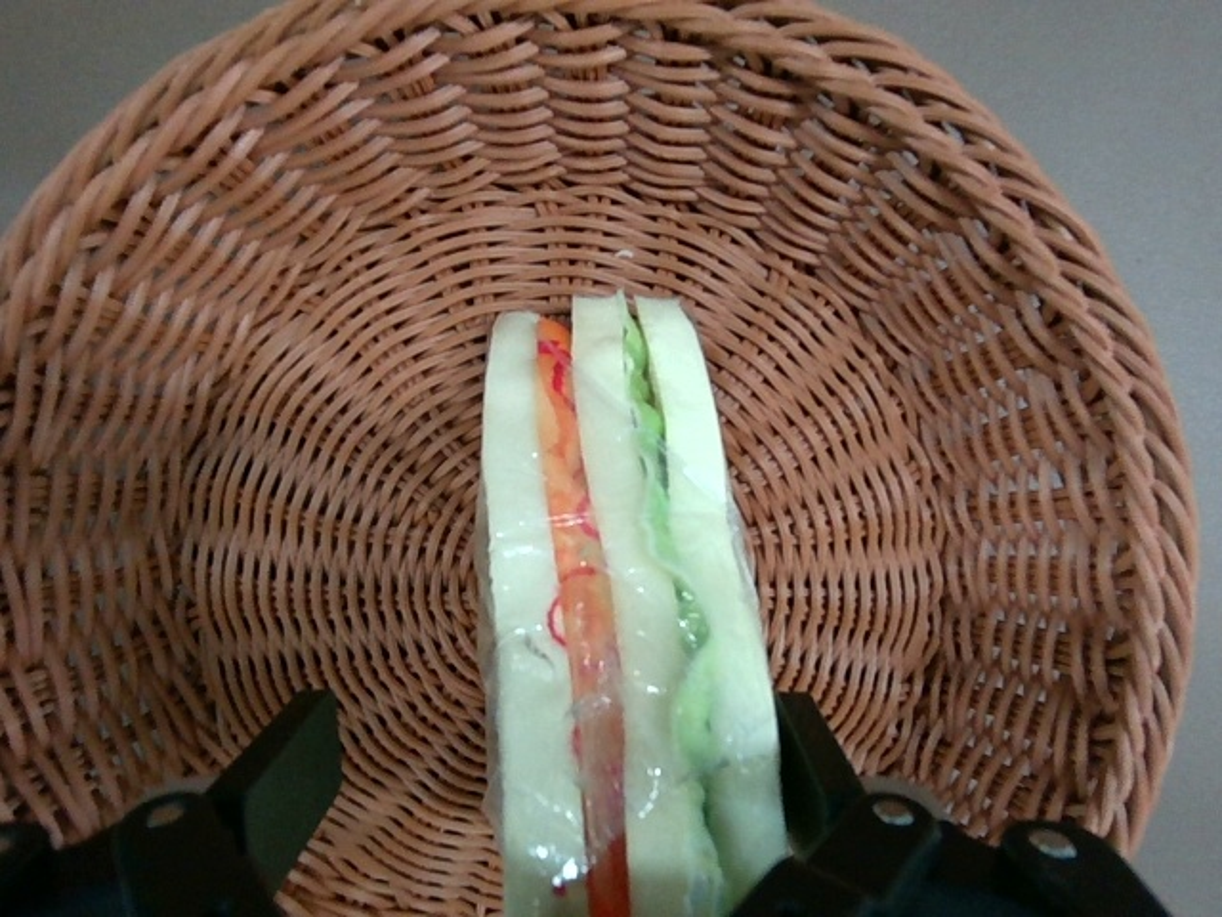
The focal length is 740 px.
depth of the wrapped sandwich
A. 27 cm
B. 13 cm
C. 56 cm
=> B
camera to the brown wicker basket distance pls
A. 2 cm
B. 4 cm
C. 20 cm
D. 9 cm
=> C
